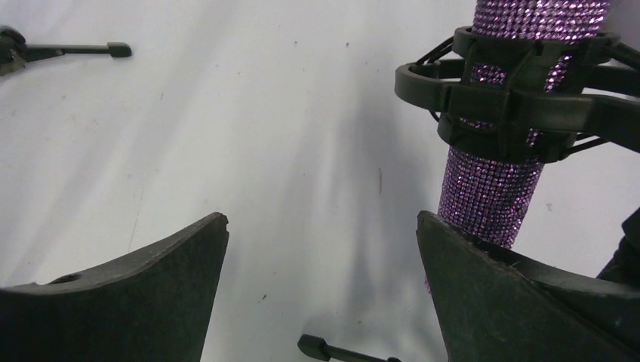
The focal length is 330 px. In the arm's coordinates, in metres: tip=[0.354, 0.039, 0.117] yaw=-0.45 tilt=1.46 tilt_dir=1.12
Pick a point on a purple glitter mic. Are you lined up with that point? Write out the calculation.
Purple glitter mic: pixel (487, 186)
Going straight down, the gripper lands at: (326, 283)
Offset right in the picture ≈ 0.080 m
Offset up in the picture ≈ 0.015 m
Picture right, in the arm's axes = (cos(yaw), sin(yaw)) = (cos(-0.45), sin(-0.45)) = (0.900, -0.435)
Picture up, in the arm's axes = (-sin(yaw), cos(yaw)) = (0.435, 0.900)
Move = offset right * picture right + offset up * picture up = 0.080 * (0.900, -0.435) + 0.015 * (0.435, 0.900) = (0.079, -0.021) m
New position = tip + move = (0.354, 0.039) + (0.079, -0.021) = (0.433, 0.018) m
Length of the move = sqrt(0.079^2 + (-0.021)^2) = 0.082 m
Lined up (within 0.02 m)? 0.082 >= 0.02, so no
